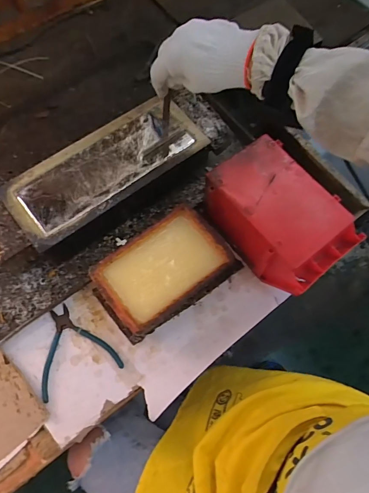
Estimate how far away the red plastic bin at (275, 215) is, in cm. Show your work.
Opposite edges: (230, 157), (326, 272)
True size across the line of sight ≈ 25.4 cm
Apparent size = √((326 - 230)² + (272 - 157)²) = 150 px
Focal length ≈ 340 px
Depth = focal length × true size / apparent size = 340 × 25.4 / 150 = 57.6 cm
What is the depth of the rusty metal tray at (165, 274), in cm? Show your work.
Opposite edges: (107, 313), (219, 234)
True size across the line of sight ≈ 23.1 cm
Apparent size = √((219 - 107)² + (313 - 234)²) = 137 px
Depth = focal length × true size / apparent size = 340 × 23.1 / 137 = 57.3 cm
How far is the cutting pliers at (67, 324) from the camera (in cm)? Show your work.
Opposite edges: (41, 399), (123, 361)
True size across the line of sight ≈ 14.5 cm
Apparent size = √((123 - 41)² + (399 - 361)²) = 90 px
Depth = focal length × true size / apparent size = 340 × 14.5 / 90 = 54.8 cm
